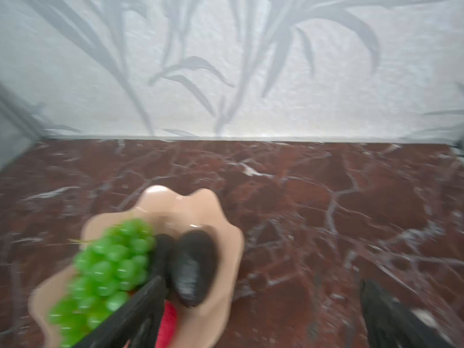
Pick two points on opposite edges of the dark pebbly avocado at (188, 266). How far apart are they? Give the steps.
True span ≈ 5.9 cm
Opposite edges: (170, 261), (215, 274)
Span in the image = √((215 − 170)² + (274 − 261)²) = 47 px
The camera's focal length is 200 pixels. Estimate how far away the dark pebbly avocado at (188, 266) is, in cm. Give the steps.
Distance from the camera = focal length × true span ÷ span in the image = 200 × 5.9 ÷ 47 = 25.1 cm
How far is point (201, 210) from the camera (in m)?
0.327
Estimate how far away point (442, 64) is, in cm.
37.7
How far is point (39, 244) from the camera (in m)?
0.361
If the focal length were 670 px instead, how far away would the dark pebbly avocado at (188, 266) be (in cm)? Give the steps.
Distance from the camera = focal length × true span ÷ span in the image = 670 × 5.9 ÷ 47 = 84.1 cm
